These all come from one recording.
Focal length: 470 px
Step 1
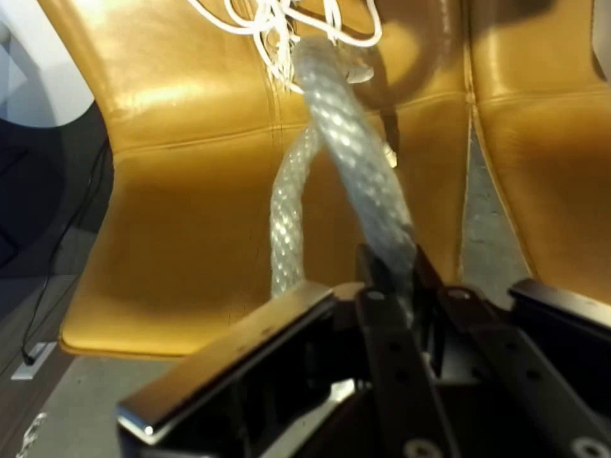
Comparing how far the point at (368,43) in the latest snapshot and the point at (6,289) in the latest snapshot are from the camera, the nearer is the point at (368,43) in the latest snapshot.
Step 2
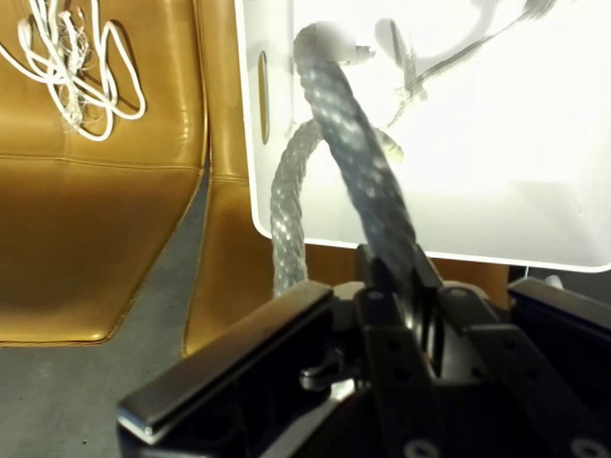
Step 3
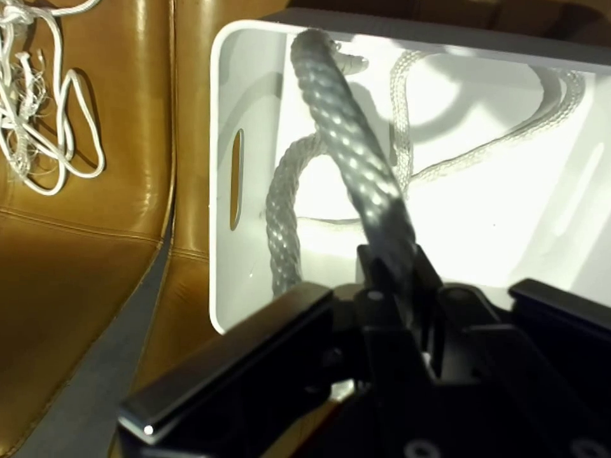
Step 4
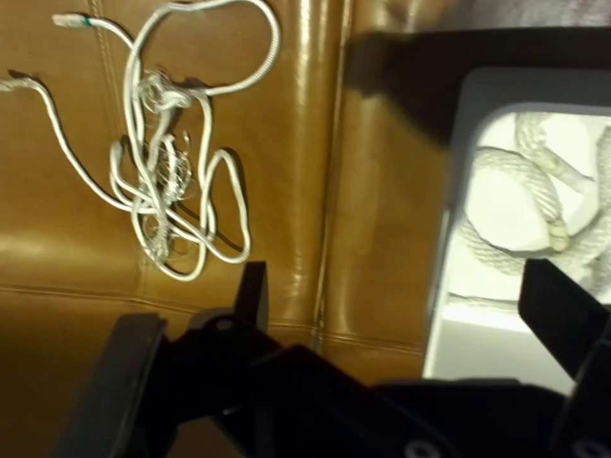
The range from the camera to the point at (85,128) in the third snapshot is 51.7 centimeters.
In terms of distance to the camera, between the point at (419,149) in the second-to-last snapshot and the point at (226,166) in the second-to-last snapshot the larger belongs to the point at (419,149) in the second-to-last snapshot.
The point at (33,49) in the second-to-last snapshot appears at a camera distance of 48.2 centimeters.
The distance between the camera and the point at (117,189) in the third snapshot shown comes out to 54.0 centimeters.
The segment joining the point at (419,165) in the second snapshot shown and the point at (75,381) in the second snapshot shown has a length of 51.5 centimeters.
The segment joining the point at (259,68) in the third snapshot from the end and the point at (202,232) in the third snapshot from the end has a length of 24.5 centimeters.
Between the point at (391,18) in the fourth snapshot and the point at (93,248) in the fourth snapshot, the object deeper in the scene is the point at (93,248) in the fourth snapshot.
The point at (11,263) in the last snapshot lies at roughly 53.8 centimeters from the camera.
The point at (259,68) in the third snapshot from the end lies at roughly 44.3 centimeters from the camera.
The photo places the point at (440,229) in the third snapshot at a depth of 50.8 centimeters.
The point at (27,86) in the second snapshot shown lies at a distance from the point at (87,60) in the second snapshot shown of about 10.2 centimeters.
